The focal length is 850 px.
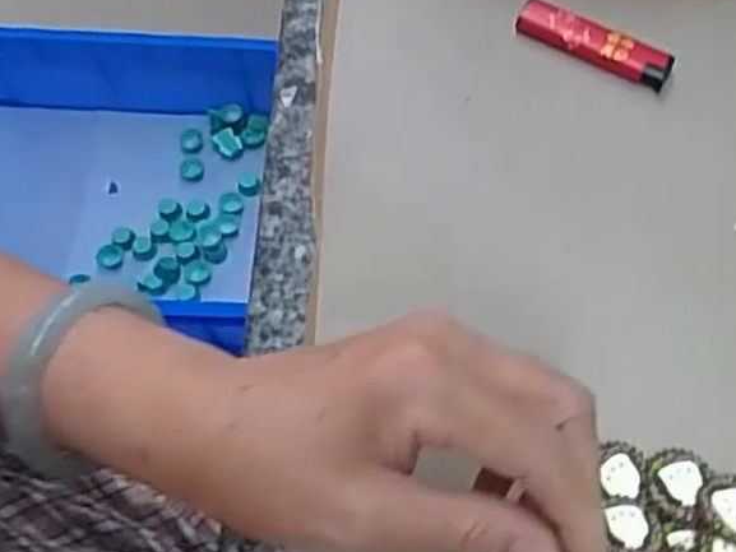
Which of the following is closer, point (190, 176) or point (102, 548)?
point (102, 548)

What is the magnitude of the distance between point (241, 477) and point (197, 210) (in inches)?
41.01

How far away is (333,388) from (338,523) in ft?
0.123

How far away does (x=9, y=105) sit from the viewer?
4.510 ft

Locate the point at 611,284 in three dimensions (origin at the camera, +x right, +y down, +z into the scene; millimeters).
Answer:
(119, 4, 405)

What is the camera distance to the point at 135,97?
4.354 ft

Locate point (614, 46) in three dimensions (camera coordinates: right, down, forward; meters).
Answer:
(0.115, -0.107, 0.394)

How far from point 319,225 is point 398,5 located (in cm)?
12.2

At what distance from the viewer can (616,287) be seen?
40.5 centimetres

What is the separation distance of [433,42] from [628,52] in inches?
3.64

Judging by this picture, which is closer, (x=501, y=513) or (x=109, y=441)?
(x=501, y=513)

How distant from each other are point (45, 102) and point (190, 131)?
0.722 feet

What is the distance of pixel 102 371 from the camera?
0.899 ft

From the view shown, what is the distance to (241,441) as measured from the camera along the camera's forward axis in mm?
242

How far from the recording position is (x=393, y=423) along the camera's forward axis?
0.746 feet

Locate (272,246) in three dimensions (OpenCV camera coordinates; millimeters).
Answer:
(-40, -12, 378)

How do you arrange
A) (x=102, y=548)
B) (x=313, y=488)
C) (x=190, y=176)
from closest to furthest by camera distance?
(x=313, y=488) < (x=102, y=548) < (x=190, y=176)

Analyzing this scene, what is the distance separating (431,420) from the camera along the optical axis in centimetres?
22.5

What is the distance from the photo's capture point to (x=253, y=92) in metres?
1.280

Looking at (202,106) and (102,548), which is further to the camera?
(202,106)

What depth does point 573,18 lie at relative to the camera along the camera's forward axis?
1.318 ft

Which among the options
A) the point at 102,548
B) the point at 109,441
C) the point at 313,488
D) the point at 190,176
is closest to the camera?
the point at 313,488

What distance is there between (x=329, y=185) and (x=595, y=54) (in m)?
0.139
